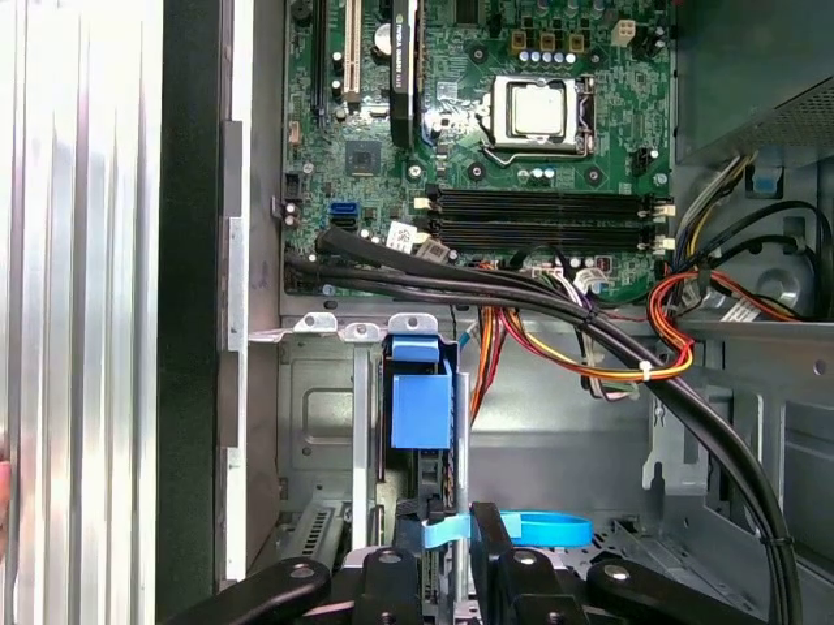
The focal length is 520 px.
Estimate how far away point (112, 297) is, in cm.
33.2
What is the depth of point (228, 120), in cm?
16.7
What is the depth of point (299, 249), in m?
0.317
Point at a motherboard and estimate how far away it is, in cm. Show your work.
Location: (461, 130)
Edge pixels: (286, 150), (669, 150)
Size in pixels = 669 - 286 = 383 px
Physical size ≈ 24.3 cm
Distance = focal length * physical size / size in pixels = 520 * 24.3 / 383 = 33.0 cm
